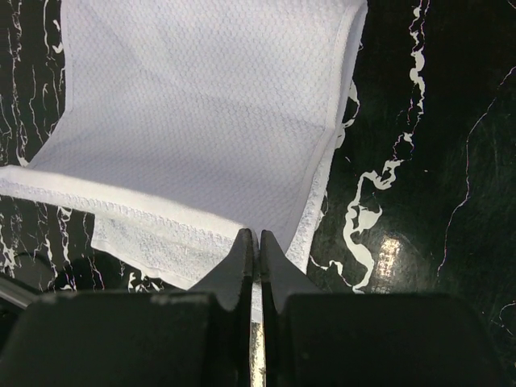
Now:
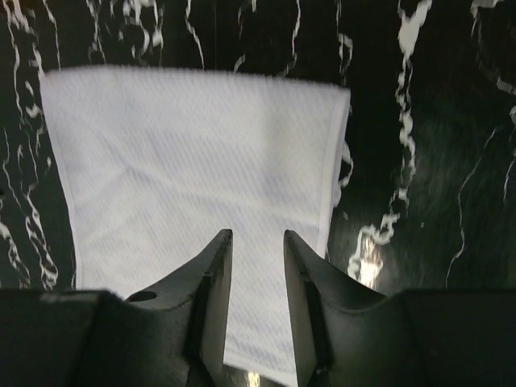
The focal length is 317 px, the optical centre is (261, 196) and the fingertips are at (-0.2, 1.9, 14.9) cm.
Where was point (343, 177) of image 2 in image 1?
[348, 119]
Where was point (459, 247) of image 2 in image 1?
[462, 196]
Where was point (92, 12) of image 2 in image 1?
out of view
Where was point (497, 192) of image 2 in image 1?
[509, 136]
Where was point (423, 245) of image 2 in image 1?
[425, 193]
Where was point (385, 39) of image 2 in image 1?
out of view
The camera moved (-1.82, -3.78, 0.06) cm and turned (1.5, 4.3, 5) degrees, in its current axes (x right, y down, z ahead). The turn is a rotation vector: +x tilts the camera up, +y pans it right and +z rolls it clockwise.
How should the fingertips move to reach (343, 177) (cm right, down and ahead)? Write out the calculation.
In image 1: (348, 119)
Lens distortion: small
With the camera's turn undone = (348, 119) rotated by (-1.5, -4.3, -5) degrees = (316, 123)
Parallax in y = 123 - 177 = -54 px
Pixels from centre = 123 - 196 = -73 px
Depth = (focal length * move down - pixels from centre * move ahead) / parallax = (317 * (-3.78) - (-73) * 0.06) / (-54) = (-1198.26 - (-4.38)) / (-54) = -1193.88 / (-54) = 22.1 cm
Right of the camera = (x - centre x) * depth / focal length = (343 - 261) * 22.1 / 317 = 5.7 cm
Down from the camera = (y - centre y) * depth / focal length = (177 - 196) * 22.1 / 317 = -1.3 cm
From the fingertips = (right, down, depth) - fingertips = (5.7, -1.3, 22.1) - (-0.2, 1.9, 14.9) = (5.9, -3.2, 7.2) cm
Would closing now pinch that exact spot? no
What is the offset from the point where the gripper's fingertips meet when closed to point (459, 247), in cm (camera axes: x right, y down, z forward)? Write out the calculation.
In image 1: (462, 196)
Lens distortion: small
With the camera's turn undone = (462, 196) rotated by (-1.5, -4.3, -5) degrees = (430, 188)
Parallax in y = 188 - 247 = -59 px
Pixels from centre = 188 - 196 = -8 px
Depth = (focal length * move down - pixels from centre * move ahead) / parallax = (317 * (-3.78) - (-8) * 0.06) / (-59) = (-1198.26 - (-0.48)) / (-59) = -1197.78 / (-59) = 20.3 cm
Right of the camera = (x - centre x) * depth / focal length = (459 - 261) * 20.3 / 317 = 12.7 cm
Down from the camera = (y - centre y) * depth / focal length = (247 - 196) * 20.3 / 317 = 3.3 cm
From the fingertips = (right, down, depth) - fingertips = (12.7, 3.3, 20.3) - (-0.2, 1.9, 14.9) = (12.9, 1.4, 5.4) cm
Would closing now pinch that exact spot? no
